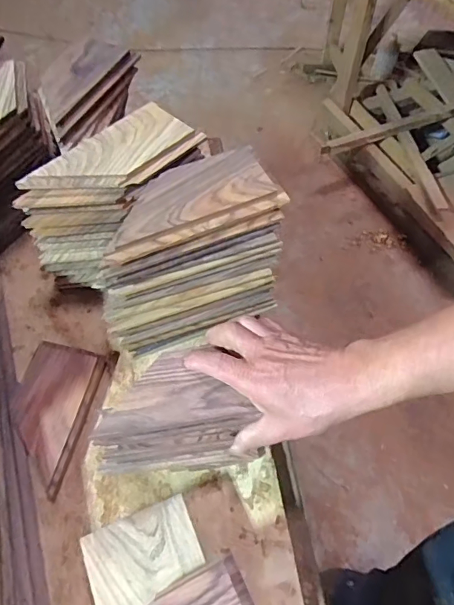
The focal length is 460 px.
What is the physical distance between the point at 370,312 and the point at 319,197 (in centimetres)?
56.1

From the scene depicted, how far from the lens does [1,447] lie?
0.49 meters

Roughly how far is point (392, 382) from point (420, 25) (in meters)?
2.58

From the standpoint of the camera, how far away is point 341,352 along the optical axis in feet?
1.30

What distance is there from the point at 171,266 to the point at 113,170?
0.12 metres

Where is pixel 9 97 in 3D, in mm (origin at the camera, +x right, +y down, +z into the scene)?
(-264, -249, 562)

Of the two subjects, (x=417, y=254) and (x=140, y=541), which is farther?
(x=417, y=254)

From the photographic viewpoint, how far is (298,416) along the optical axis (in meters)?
0.38

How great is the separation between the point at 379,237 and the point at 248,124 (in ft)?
2.69

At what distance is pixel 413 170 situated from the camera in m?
1.59

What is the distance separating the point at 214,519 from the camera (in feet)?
1.56

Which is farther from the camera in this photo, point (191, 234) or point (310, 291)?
point (310, 291)

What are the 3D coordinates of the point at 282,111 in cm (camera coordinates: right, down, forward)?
(24.6, -85.4, 206.1)

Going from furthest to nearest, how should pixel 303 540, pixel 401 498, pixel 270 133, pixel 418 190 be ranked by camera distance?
1. pixel 270 133
2. pixel 418 190
3. pixel 401 498
4. pixel 303 540

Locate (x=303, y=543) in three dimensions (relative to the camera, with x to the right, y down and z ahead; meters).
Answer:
(0.080, 0.250, 0.481)

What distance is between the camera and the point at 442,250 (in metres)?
1.50

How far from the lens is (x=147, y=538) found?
418 mm

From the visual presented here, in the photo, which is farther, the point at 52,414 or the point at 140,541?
the point at 52,414

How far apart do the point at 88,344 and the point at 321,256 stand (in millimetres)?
1140

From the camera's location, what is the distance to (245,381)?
0.40 metres

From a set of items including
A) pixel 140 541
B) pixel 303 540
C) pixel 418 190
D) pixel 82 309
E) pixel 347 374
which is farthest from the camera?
pixel 418 190

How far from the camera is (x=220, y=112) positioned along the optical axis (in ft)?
6.65

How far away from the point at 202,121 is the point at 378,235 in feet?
3.02
